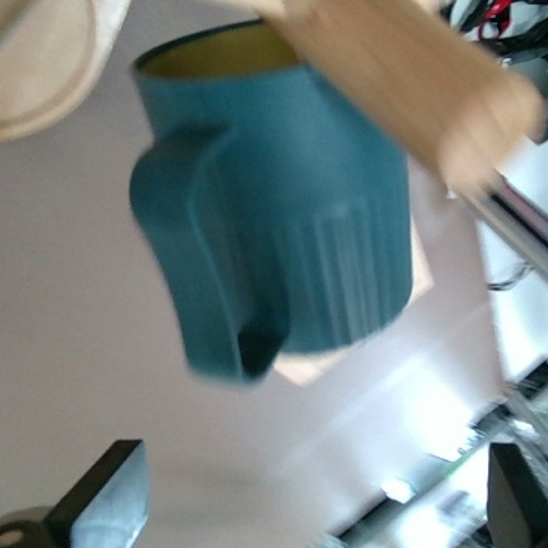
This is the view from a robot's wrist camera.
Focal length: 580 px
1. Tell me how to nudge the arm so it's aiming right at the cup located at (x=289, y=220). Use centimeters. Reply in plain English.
The offset is 0.5 centimeters left and 7.3 centimeters up.
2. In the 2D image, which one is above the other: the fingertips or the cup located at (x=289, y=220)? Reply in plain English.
The cup located at (x=289, y=220) appears above the fingertips in the 2D image.
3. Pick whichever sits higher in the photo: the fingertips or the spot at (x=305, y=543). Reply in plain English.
In the photo, the fingertips appear higher than the spot at (x=305, y=543).
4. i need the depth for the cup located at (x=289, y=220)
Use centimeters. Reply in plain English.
It's about 14.4 centimeters away.
